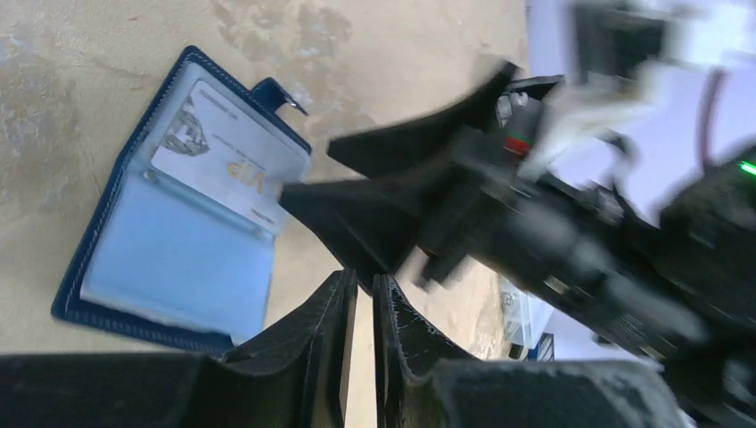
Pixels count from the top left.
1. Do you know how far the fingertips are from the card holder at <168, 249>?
10.7 cm
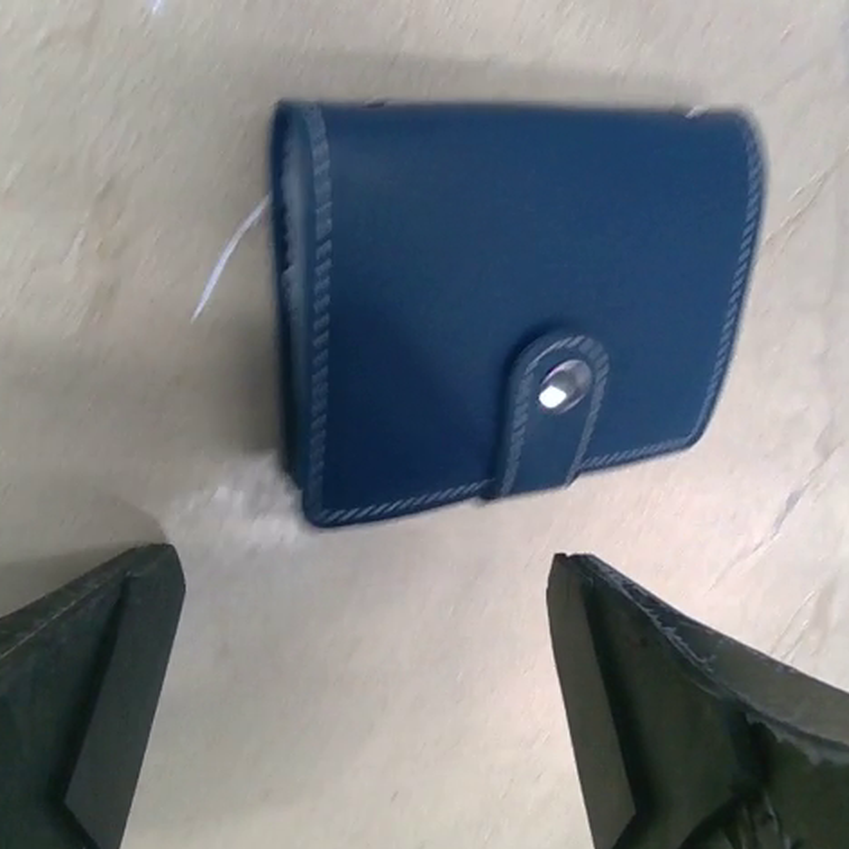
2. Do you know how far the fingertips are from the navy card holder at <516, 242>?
6.6 cm
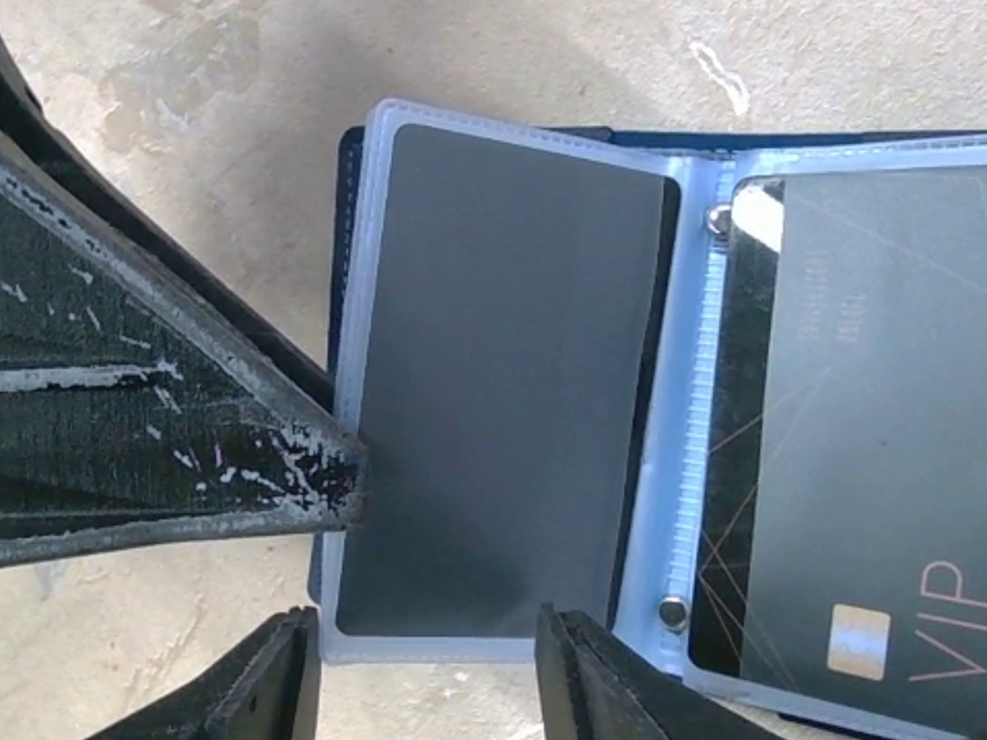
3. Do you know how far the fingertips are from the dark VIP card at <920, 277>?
9.1 cm
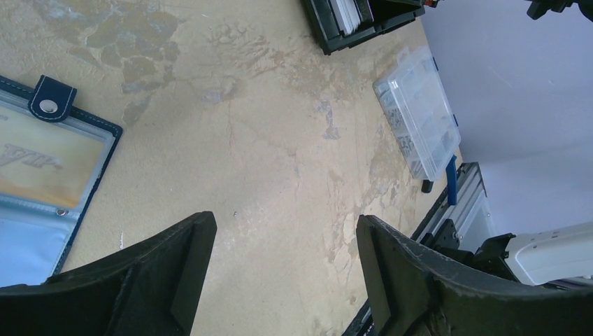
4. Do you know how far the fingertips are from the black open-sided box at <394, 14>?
36.0 cm
